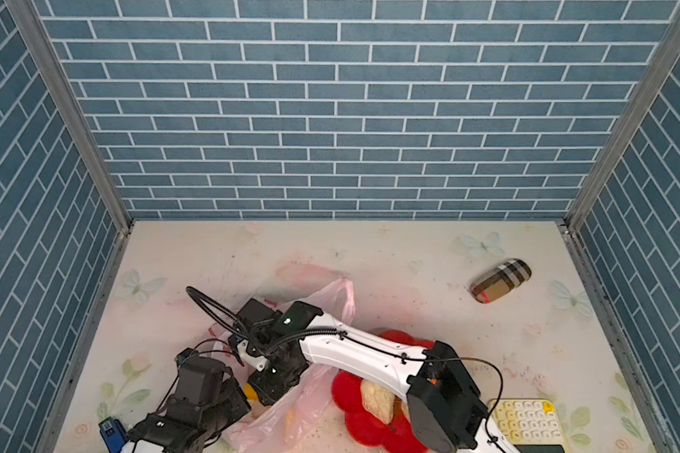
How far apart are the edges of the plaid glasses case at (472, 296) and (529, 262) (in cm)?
17.3
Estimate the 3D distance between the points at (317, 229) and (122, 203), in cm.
51.0
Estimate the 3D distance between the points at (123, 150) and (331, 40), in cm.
55.1
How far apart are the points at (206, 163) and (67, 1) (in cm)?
40.6
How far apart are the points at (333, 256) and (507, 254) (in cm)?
43.4
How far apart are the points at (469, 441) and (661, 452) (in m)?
0.52
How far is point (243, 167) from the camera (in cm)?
113.7
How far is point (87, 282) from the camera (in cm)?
110.8
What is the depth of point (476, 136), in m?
1.07
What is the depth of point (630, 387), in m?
0.97
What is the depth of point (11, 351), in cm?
83.3
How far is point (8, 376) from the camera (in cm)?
82.2
